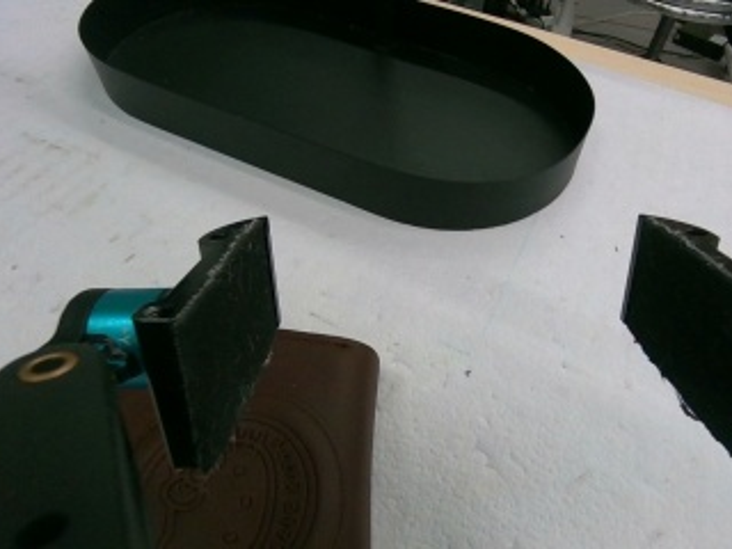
From the viewpoint of this photo, pixel (x=58, y=303) is 21 centimetres away.
Of pixel (x=399, y=181) and pixel (x=337, y=396), the one nearer the lens is pixel (x=337, y=396).
Pixel (x=337, y=396) and pixel (x=399, y=181) sit about 10 centimetres from each other.
Of pixel (x=236, y=193) and pixel (x=37, y=392), the one in front from the camera's view is pixel (x=37, y=392).
Along the camera's viewing axis, pixel (x=593, y=467) is 16 centimetres out.
Going straight from pixel (x=58, y=303) to pixel (x=37, y=392) covers 16 centimetres.
